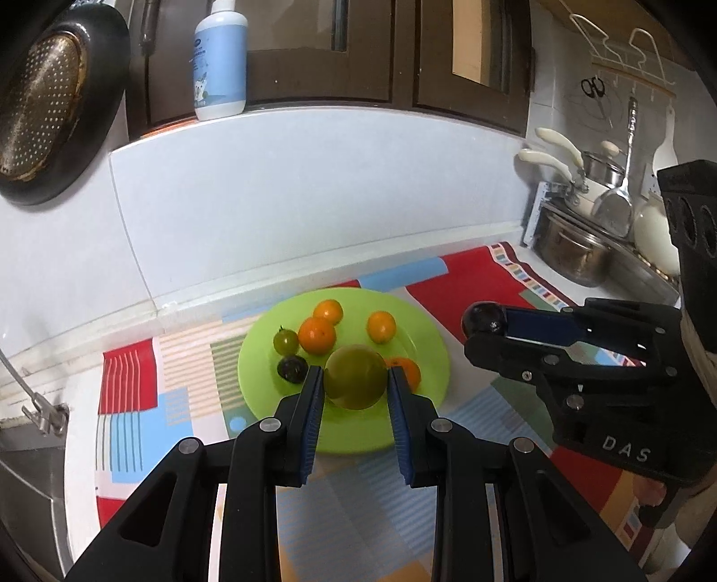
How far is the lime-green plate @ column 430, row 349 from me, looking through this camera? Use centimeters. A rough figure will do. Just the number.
29

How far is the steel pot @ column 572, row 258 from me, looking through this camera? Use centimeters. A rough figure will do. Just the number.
43

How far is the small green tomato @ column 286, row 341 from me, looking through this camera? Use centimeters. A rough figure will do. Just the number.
27

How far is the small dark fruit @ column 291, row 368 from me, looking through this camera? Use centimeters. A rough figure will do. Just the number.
25

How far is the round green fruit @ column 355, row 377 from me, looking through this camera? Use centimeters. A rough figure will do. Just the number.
11

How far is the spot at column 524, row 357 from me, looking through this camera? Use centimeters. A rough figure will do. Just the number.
10

